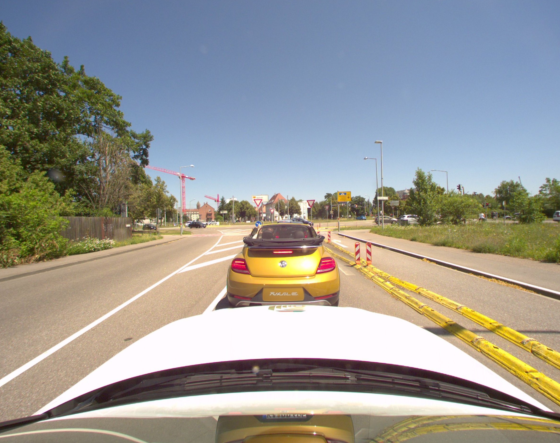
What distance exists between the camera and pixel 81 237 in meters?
13.7

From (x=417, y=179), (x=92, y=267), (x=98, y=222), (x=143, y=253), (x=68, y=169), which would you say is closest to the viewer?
(x=92, y=267)

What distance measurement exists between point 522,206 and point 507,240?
824 inches

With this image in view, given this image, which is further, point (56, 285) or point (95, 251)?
point (95, 251)

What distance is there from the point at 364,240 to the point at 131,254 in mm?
13299

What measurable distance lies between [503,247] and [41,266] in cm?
1733

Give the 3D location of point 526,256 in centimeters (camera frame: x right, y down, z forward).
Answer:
(758, 106, 700)

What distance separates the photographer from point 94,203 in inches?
755

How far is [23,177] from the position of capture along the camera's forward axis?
1328 cm

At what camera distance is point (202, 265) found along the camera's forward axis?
809 cm

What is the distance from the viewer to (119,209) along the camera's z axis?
19.4 m

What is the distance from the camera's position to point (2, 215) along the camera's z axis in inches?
364

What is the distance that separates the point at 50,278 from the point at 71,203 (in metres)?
9.03

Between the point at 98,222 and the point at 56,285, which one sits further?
the point at 98,222

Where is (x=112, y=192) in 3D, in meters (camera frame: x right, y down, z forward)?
(-12.92, -2.21, 17.98)

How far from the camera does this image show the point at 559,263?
6089 millimetres

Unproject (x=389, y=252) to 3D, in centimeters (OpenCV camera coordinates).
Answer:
(483, 133, 1015)

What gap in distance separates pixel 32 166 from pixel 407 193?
31175 mm

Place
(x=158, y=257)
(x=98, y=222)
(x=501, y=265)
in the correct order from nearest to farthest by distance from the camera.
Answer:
(x=501, y=265) < (x=158, y=257) < (x=98, y=222)

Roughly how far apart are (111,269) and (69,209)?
8.70 m

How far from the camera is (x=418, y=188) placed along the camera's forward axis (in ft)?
77.0

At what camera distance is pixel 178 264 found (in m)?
8.83

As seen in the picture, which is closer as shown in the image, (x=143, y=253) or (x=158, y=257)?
(x=158, y=257)
